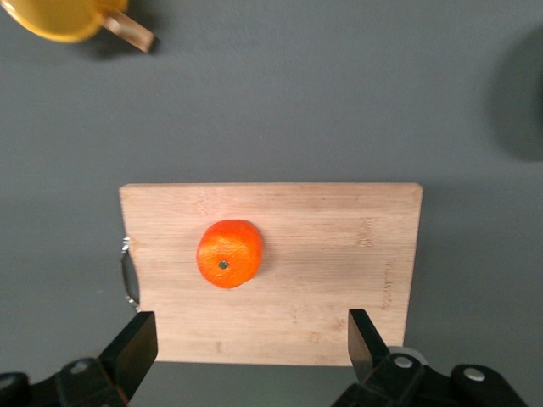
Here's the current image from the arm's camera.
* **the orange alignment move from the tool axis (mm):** left 34 and up 1
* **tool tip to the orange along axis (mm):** 160
